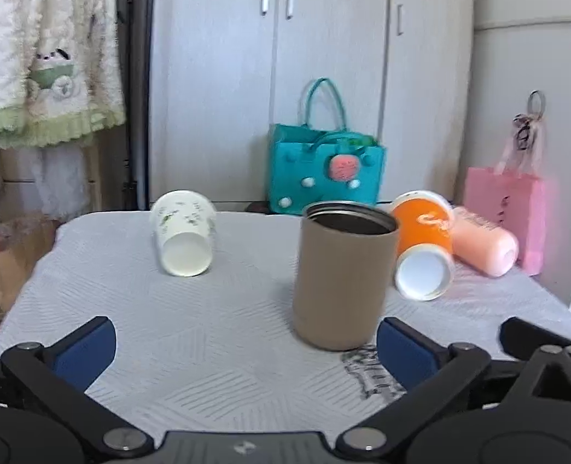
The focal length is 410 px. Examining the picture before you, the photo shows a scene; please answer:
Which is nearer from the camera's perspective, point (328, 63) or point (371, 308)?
point (371, 308)

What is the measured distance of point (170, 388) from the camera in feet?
0.845

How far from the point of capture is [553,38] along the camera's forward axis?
86.5cm

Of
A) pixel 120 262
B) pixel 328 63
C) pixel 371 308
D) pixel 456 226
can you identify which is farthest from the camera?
pixel 328 63

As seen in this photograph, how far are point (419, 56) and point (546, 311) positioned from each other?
3.386ft

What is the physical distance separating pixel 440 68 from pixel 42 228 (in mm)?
1347

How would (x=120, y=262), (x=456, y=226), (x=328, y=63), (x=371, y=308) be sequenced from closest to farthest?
(x=371, y=308)
(x=120, y=262)
(x=456, y=226)
(x=328, y=63)

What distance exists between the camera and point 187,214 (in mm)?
410

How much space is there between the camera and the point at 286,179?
40.64 inches

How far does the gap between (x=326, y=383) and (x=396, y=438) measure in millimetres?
232

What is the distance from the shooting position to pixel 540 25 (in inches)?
35.74

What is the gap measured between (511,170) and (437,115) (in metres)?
0.342

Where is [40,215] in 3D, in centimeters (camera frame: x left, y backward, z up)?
(72.0, -104.9, 4.8)

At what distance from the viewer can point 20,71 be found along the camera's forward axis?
560 mm

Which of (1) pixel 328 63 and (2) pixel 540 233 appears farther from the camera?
(1) pixel 328 63

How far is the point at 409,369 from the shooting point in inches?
4.63

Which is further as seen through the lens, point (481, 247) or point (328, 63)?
point (328, 63)

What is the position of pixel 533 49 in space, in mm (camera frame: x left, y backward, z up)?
(-754, -960, 528)

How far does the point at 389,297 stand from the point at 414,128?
1.014m

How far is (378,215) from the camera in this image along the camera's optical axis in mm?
322

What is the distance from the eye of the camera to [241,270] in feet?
1.414

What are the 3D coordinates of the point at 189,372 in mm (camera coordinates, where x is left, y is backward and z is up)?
(67, -276, -102)

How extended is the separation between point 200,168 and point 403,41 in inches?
29.60
